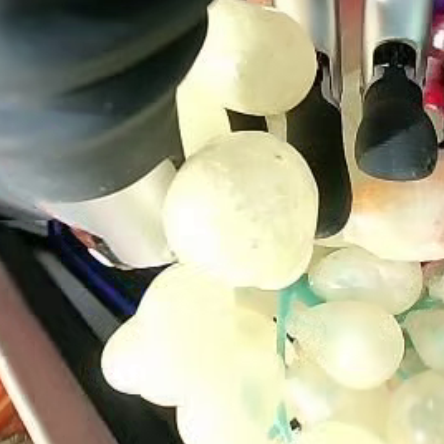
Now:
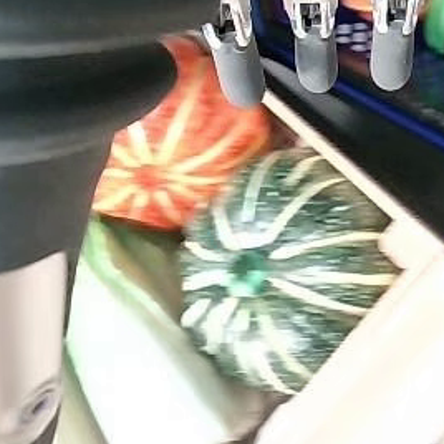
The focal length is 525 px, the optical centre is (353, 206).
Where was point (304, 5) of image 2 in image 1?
moved
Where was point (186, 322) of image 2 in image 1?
out of view
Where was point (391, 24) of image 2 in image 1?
moved
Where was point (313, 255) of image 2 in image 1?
out of view
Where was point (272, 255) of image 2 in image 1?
out of view
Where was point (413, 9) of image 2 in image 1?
moved
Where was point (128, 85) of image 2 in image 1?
on the gripper
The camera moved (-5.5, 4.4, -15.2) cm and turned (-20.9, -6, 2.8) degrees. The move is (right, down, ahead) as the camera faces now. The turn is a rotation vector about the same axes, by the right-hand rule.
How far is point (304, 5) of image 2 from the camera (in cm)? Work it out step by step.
In image 1: it moved, so can't triangulate
Depth ≈ 14.7 cm
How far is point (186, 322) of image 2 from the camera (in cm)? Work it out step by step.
In image 1: out of view, so can't triangulate
Depth ≈ 51.0 cm
